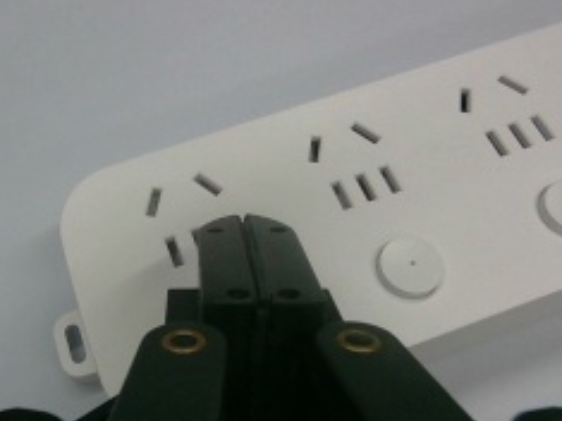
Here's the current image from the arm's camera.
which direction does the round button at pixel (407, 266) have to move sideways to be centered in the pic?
left
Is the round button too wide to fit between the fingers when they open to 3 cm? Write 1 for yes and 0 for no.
0
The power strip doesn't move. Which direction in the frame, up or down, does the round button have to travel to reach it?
up
